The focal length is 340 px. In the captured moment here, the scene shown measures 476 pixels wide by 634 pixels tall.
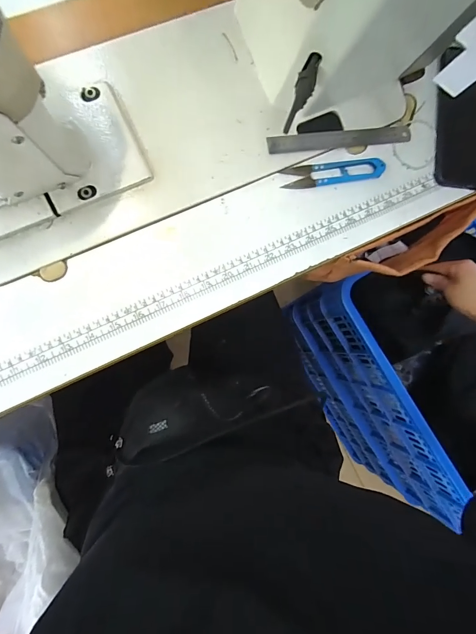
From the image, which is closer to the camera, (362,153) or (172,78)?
(172,78)

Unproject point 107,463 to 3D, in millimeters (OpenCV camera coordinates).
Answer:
(-176, 198, 462)

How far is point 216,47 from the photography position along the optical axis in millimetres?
358

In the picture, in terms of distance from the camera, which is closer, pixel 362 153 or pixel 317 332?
pixel 362 153

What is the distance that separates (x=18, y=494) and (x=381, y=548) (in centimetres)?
47.1

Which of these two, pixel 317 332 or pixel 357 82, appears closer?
pixel 357 82

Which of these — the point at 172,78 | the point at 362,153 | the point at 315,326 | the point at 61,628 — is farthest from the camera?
the point at 315,326

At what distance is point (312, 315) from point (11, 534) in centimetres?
63.5

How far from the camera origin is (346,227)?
0.382 meters

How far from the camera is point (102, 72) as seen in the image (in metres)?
0.336

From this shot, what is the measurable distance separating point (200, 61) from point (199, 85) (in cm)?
2.4

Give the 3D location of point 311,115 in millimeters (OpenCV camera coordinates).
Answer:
(80, -220, 376)

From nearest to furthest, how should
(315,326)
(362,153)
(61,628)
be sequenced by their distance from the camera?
1. (61,628)
2. (362,153)
3. (315,326)

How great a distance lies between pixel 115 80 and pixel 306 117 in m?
0.200

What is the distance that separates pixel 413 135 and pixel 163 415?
0.462 meters

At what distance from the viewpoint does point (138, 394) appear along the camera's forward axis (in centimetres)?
46.8

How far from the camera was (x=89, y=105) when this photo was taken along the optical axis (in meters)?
0.331

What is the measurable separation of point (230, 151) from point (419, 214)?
223 mm

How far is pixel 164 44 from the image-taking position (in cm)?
35.0

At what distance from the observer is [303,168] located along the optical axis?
0.379 m

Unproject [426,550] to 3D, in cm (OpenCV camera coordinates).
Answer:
(13.6, 16.9, 24.8)

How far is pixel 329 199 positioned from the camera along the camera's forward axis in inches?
15.00

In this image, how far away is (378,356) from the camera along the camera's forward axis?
566 millimetres
